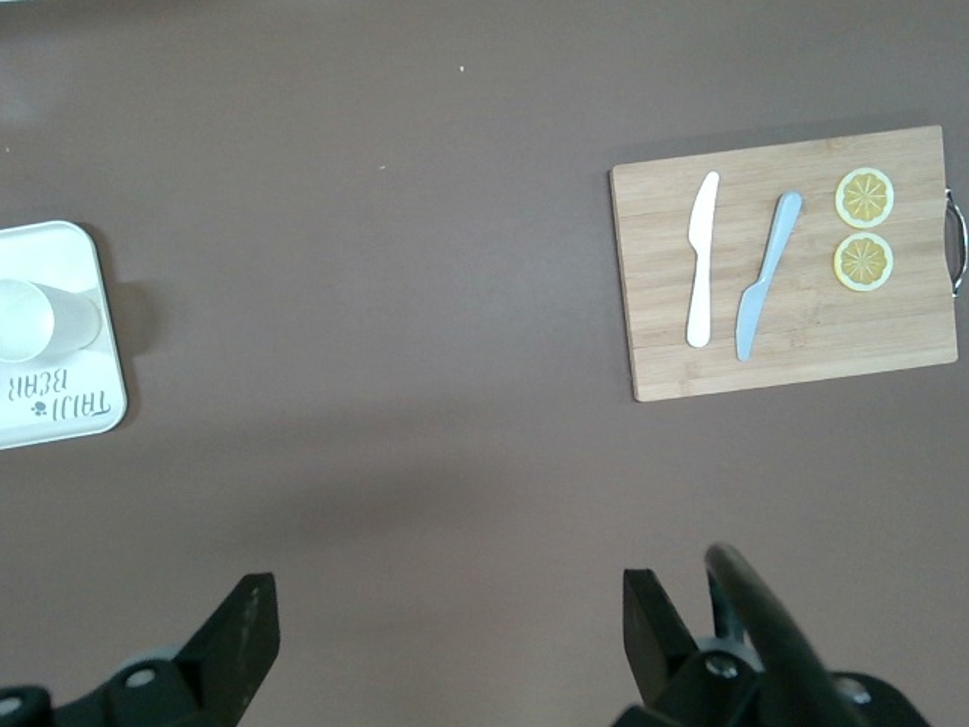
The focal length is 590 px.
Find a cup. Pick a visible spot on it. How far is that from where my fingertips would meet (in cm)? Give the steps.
Where the fingertips would meet: pixel (449, 579), depth ≈ 16.4 cm
Cup: pixel (28, 321), depth ≈ 60.1 cm
Forward = object depth − fingertip depth = 60.1 − 16.4 = 43.7 cm
Right of the fingertips ≈ -46.6 cm
Down from the fingertips ≈ -10.5 cm
Total distance = √(forward² + right² + down²) = √(43.7² + (-46.6)² + (-10.5)²) = 64.7 cm
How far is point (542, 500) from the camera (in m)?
0.615
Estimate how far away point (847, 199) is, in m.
0.584
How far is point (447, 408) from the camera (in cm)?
61.0
